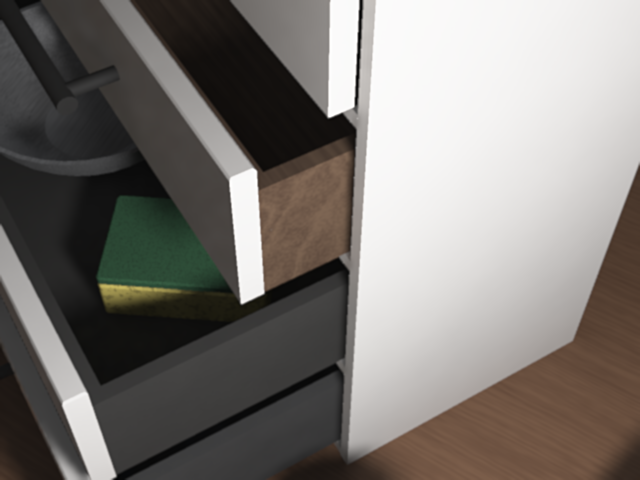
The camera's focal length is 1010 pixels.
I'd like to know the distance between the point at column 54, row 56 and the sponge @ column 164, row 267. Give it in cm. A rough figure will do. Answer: 22 cm
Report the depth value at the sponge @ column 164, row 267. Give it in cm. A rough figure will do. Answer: 56 cm
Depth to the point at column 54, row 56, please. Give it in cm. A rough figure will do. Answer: 70 cm
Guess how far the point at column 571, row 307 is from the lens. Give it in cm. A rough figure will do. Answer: 66 cm
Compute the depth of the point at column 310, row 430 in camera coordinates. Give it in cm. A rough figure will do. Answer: 62 cm
